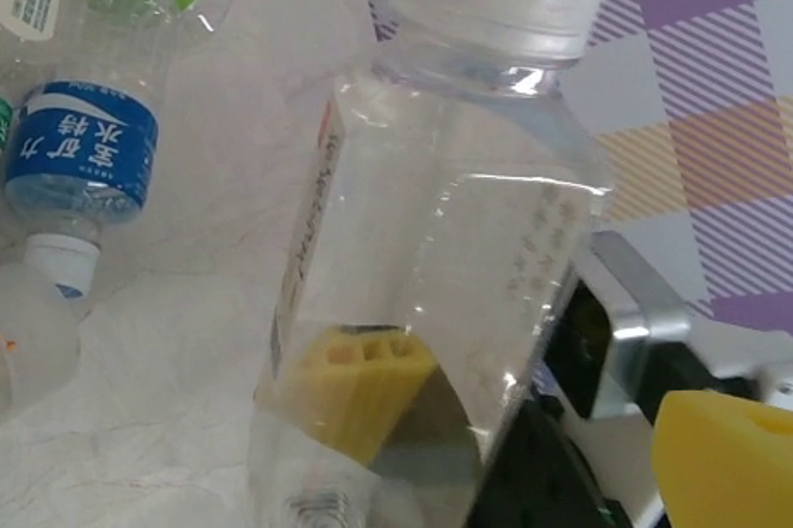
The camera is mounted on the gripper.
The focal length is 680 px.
Question: Checking: how far is the blue-labelled bottle at <85, 136> from my camera right now?
Answer: 29 centimeters or so.

Question: Am I to the right of the blue-labelled bottle at <85, 136>, meaning I should slide left? Yes or no?
Answer: yes

